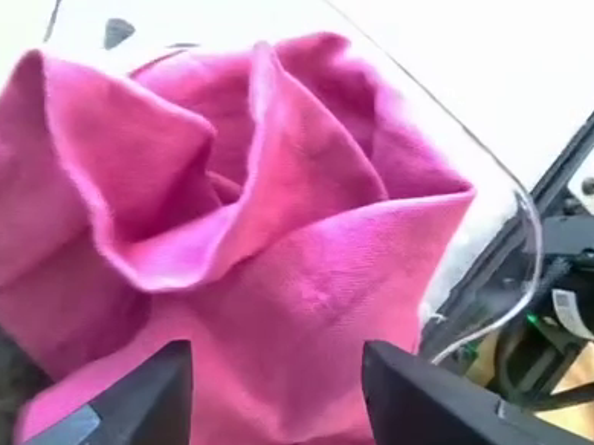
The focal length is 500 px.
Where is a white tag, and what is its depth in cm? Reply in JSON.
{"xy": [565, 297], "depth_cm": 23.1}
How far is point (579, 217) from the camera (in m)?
0.233
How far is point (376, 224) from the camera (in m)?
0.123
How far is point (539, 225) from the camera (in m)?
0.253
